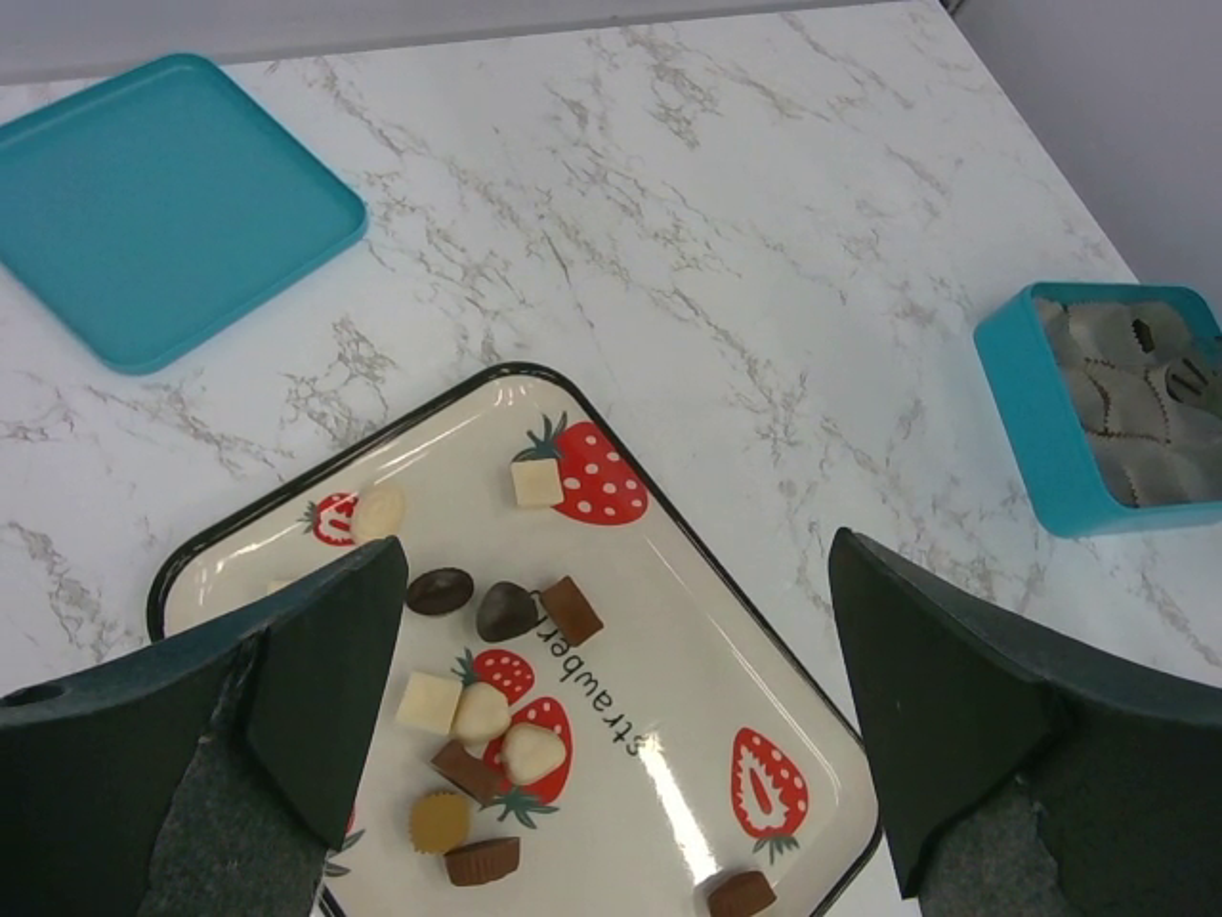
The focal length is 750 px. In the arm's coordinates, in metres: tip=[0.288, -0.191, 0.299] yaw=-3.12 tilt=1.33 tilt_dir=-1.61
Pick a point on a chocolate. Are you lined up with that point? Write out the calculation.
Chocolate: pixel (566, 606)
Where the gripper would land, going straight down: (499, 715)
Offset right in the picture ~ 0.033 m
Offset up in the picture ~ 0.058 m
Picture right, in the arm's axes = (cos(yaw), sin(yaw)) = (cos(-3.12), sin(-3.12)) = (-1.000, -0.022)
Picture up, in the arm's axes = (-sin(yaw), cos(yaw)) = (0.022, -1.000)
Move = offset right * picture right + offset up * picture up = 0.033 * (-1.000, -0.022) + 0.058 * (0.022, -1.000) = (-0.032, -0.059) m
Goal = tip + move = (0.288, -0.191) + (-0.032, -0.059) = (0.256, -0.250) m
Length of the move = sqrt((-0.032)**2 + (-0.059)**2) = 0.067 m
Lined up (within 0.02 m)? 0.067 >= 0.02, so no
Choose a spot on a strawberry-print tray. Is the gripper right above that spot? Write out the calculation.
Strawberry-print tray: pixel (715, 765)
Where the gripper would land, going straight down: (499, 715)
Offset right in the picture ~ 0.123 m
Offset up in the picture ~ -0.023 m
Picture right, in the arm's axes = (cos(yaw), sin(yaw)) = (cos(-3.12), sin(-3.12)) = (-1.000, -0.022)
Picture up, in the arm's axes = (-sin(yaw), cos(yaw)) = (0.022, -1.000)
Move = offset right * picture right + offset up * picture up = 0.123 * (-1.000, -0.022) + (-0.023) * (0.022, -1.000) = (-0.124, 0.020) m
Goal = tip + move = (0.288, -0.191) + (-0.124, 0.020) = (0.164, -0.171) m
Length of the move = sqrt((-0.124)**2 + 0.020**2) = 0.126 m
Lined up (within 0.02 m)? 0.126 >= 0.02, so no
